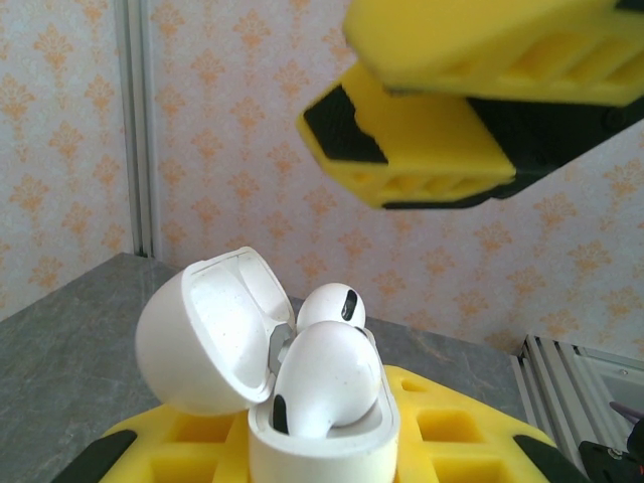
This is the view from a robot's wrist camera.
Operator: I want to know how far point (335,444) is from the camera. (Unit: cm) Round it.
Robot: Its depth is about 5cm.
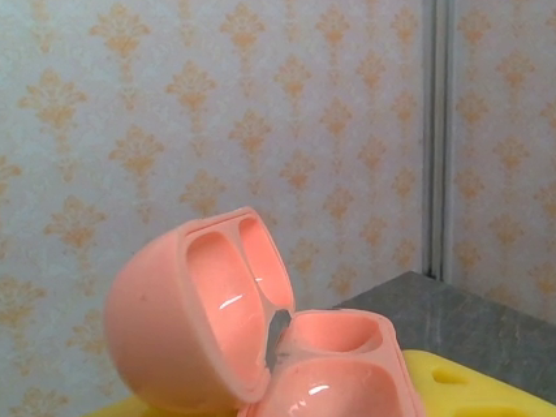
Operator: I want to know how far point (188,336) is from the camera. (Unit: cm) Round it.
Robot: Its depth is about 6cm.
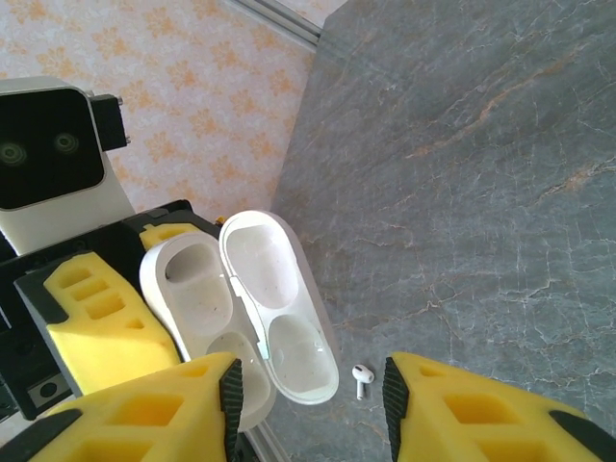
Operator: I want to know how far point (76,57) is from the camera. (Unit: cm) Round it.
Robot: Its depth is about 63cm.
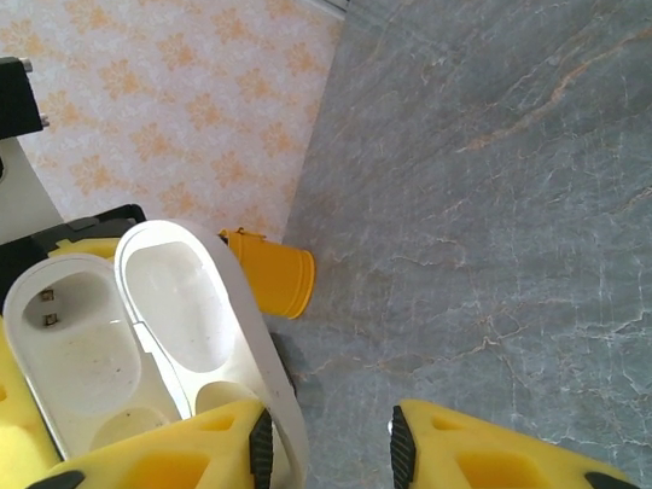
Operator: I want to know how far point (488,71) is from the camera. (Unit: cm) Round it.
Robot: Its depth is about 40cm.
